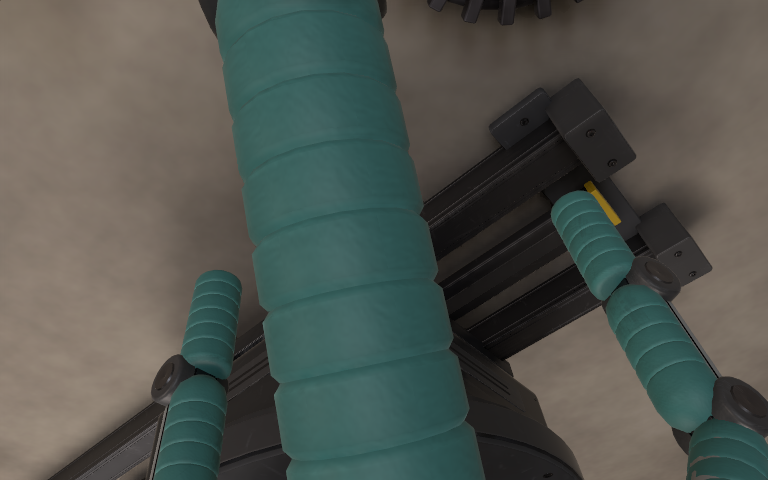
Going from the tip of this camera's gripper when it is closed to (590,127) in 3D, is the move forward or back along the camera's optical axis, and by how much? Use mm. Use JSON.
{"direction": "forward", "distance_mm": 305}

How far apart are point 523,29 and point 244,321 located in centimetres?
44.1

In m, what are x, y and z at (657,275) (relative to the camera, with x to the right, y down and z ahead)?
(0.076, 0.010, 0.160)

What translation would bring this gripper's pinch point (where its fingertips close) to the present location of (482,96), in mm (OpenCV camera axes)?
(93, -106, 344)

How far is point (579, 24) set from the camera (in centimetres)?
48.4

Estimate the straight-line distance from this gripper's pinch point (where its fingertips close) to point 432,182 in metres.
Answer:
0.406

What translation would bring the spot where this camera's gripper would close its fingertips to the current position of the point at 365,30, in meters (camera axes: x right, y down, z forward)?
(0.002, 0.006, -0.124)

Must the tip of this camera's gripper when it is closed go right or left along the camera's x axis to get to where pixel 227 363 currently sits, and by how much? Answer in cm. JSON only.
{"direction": "left", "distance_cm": 4.4}

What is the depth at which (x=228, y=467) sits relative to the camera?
1.372 ft

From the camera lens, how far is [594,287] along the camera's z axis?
0.167 m

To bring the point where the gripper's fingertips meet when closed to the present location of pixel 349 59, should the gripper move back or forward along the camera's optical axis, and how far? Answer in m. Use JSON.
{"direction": "back", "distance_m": 0.126}

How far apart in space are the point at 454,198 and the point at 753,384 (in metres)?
0.671

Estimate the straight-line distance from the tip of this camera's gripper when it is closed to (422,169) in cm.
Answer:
39.5

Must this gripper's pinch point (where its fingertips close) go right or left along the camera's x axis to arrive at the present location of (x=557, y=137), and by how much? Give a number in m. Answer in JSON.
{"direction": "right", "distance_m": 0.158}

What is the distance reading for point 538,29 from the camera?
483 mm

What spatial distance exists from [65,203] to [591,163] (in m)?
0.489

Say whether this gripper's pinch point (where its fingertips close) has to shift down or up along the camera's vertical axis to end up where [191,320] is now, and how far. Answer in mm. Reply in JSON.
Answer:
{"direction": "down", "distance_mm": 50}

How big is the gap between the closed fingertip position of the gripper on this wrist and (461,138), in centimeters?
38.6

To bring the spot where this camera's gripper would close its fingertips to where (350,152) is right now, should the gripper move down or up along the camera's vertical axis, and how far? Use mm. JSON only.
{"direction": "down", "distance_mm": 17}

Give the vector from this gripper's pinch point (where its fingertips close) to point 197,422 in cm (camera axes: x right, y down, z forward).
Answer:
(-4.6, 7.3, -2.2)
